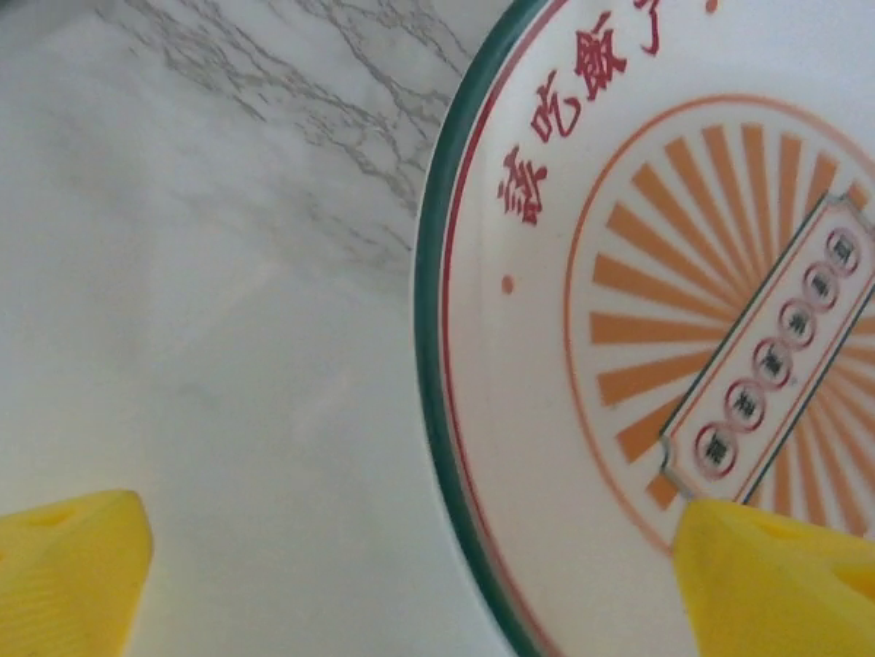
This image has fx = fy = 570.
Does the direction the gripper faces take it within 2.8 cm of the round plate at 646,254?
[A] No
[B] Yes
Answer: [A] No
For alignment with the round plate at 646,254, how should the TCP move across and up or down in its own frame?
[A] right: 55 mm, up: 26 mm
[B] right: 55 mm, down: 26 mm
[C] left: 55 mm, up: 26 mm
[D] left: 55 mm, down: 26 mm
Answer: [A] right: 55 mm, up: 26 mm
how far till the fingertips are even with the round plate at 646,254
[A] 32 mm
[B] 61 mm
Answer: [B] 61 mm
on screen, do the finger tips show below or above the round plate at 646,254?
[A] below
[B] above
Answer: [A] below
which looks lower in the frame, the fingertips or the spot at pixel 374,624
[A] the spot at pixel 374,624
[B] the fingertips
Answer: [A] the spot at pixel 374,624
